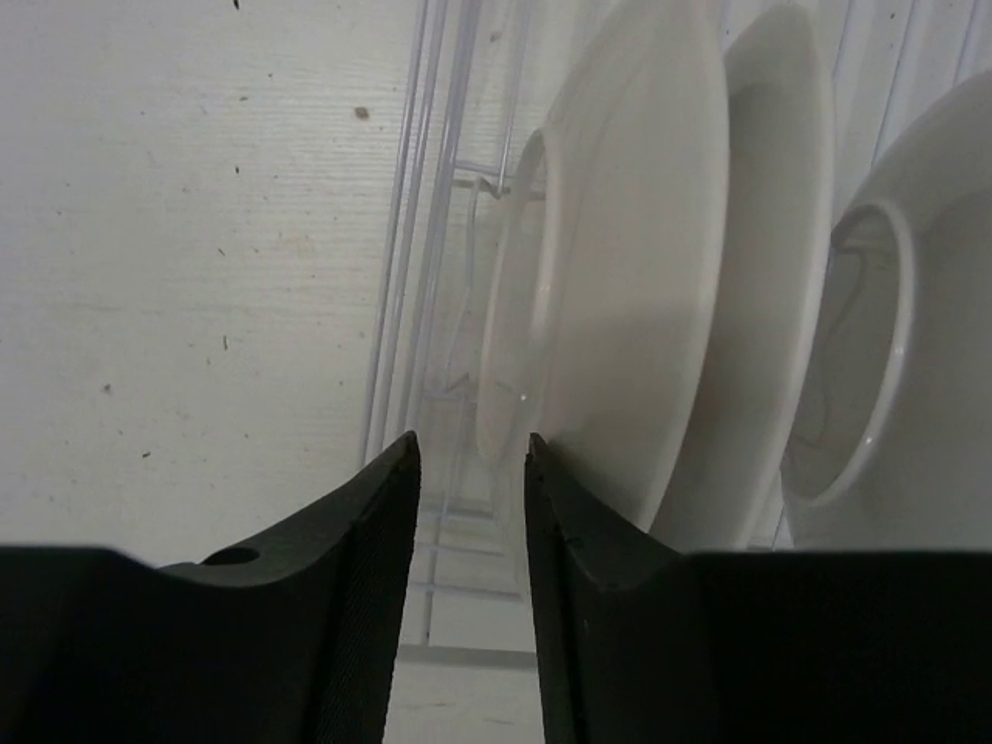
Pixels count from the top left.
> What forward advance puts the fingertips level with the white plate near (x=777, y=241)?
0.022 m
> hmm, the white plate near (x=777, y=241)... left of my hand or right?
right
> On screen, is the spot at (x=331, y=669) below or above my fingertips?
below
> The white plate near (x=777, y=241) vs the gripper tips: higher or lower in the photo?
higher
